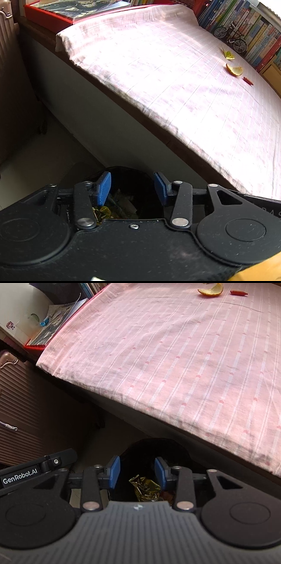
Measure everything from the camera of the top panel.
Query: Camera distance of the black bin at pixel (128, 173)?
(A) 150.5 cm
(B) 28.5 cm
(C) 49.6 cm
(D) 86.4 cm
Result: C
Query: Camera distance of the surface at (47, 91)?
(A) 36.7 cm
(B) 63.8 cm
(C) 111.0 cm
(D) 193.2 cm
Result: B
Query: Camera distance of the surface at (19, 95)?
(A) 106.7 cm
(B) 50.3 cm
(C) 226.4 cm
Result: B
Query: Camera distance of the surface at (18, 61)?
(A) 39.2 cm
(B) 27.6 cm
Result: A
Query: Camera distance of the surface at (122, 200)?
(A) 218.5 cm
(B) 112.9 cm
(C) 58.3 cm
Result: C
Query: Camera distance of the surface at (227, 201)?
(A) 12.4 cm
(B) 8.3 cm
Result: B
